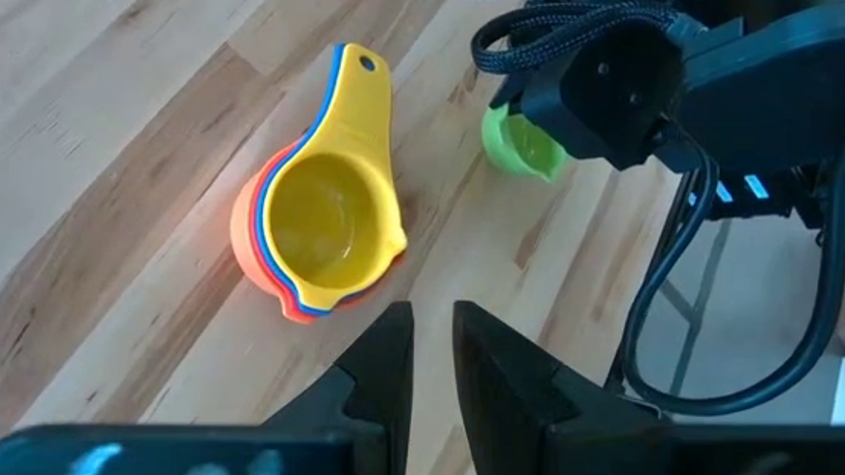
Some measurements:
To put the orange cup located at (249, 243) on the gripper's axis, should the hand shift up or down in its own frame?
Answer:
Down
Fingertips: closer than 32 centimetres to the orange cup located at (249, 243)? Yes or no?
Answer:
Yes
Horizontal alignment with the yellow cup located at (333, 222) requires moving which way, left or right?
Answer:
Left
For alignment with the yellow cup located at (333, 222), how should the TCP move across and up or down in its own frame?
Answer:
Left: 4.4 centimetres, down: 3.1 centimetres
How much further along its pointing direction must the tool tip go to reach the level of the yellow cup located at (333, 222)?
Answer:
17.1 centimetres
